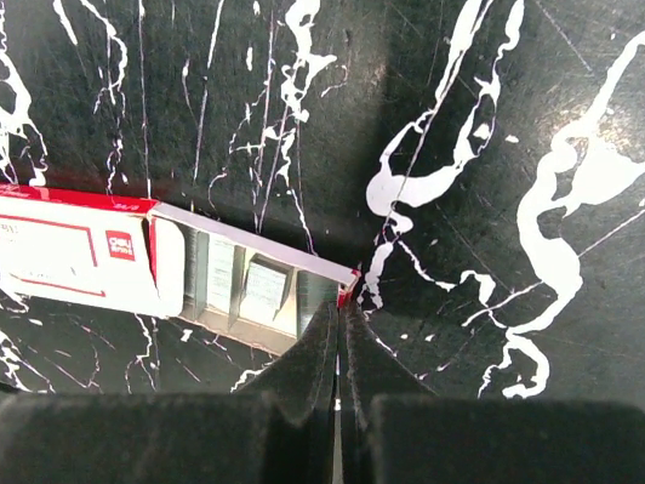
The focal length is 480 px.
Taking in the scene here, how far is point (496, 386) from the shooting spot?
15.9 cm

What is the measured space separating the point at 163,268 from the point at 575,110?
0.127 meters

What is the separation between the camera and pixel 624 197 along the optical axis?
4.40 inches

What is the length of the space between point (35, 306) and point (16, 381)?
7.4cm

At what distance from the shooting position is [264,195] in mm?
142

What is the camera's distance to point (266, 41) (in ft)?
0.382

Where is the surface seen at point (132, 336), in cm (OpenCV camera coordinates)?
(-8.0, 4.0, 20.2)

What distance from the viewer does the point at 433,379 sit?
6.53 inches

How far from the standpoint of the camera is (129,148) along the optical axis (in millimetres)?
146

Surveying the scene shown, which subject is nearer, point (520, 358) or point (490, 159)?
point (490, 159)

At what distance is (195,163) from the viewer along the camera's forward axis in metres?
0.142

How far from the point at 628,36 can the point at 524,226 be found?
0.049 m

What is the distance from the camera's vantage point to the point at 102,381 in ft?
0.753

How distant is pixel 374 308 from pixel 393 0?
0.090m

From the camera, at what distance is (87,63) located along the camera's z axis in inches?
5.27

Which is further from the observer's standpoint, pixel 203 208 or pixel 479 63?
pixel 203 208

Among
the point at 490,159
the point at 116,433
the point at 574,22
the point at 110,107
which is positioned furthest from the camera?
the point at 110,107

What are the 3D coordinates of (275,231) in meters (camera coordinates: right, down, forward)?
(-0.014, -0.003, 0.148)

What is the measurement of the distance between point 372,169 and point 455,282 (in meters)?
0.043

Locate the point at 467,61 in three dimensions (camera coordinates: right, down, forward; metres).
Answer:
(0.033, -0.041, 0.106)

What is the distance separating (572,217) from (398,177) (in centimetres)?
4.6

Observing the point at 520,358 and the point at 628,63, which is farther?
the point at 520,358

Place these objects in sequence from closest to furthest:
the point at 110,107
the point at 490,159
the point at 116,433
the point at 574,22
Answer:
the point at 116,433 < the point at 574,22 < the point at 490,159 < the point at 110,107
